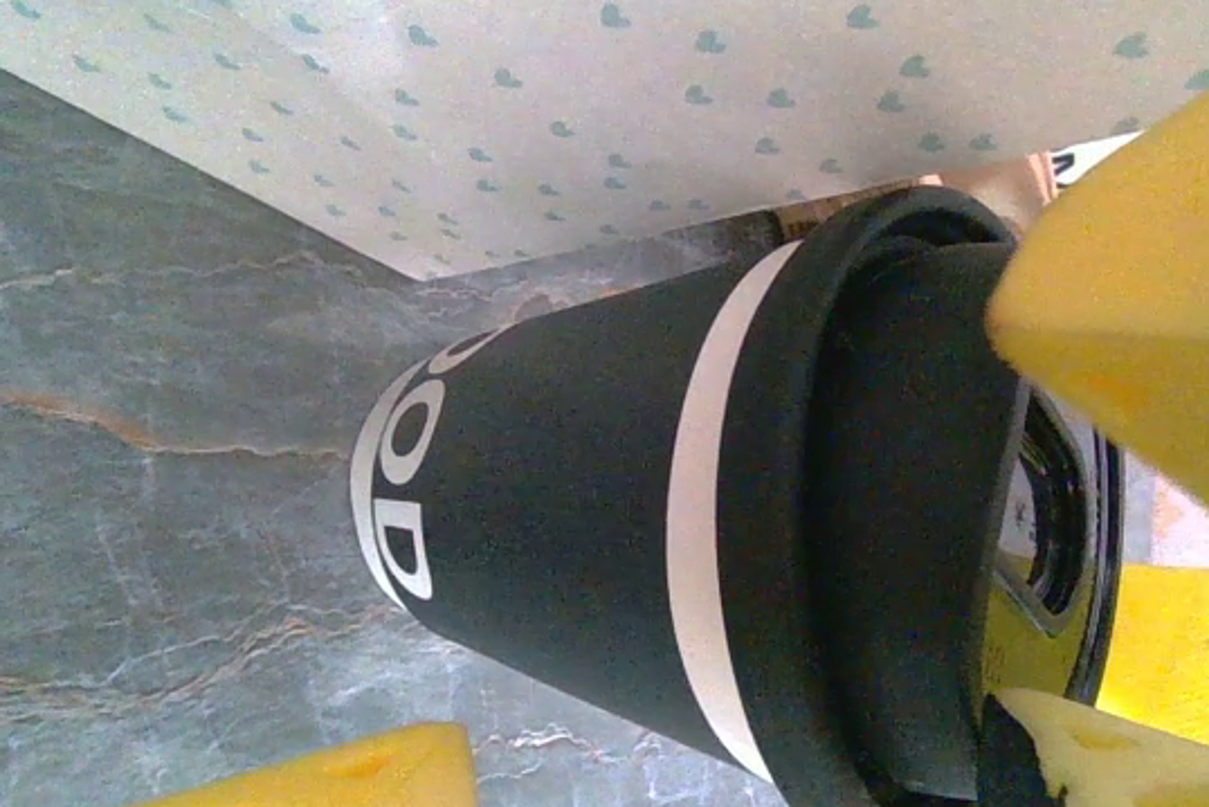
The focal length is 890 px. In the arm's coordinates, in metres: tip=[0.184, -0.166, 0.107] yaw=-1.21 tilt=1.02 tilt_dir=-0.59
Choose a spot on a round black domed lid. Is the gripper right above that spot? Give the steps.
Round black domed lid: at (904, 527)
Where the gripper would land: (719, 743)
Offset right in the image ≈ 0.008 m
Offset up in the image ≈ 0.023 m
Image right, in the arm's axes = (cos(yaw), sin(yaw)) = (cos(-1.21), sin(-1.21)) = (0.353, -0.936)
Image up, in the arm's axes = (-sin(yaw), cos(yaw)) = (0.936, 0.353)
Move = offset right × image right + offset up × image up = 0.008 × (0.353, -0.936) + 0.023 × (0.936, 0.353) = (0.024, 0.001) m
Goal = tip + move = (0.184, -0.166) + (0.024, 0.001) = (0.208, -0.165) m
Length of the move = √(0.024² + 0.001²) = 0.024 m
Lined up (within 0.02 m)? 0.024 ≥ 0.02, so no
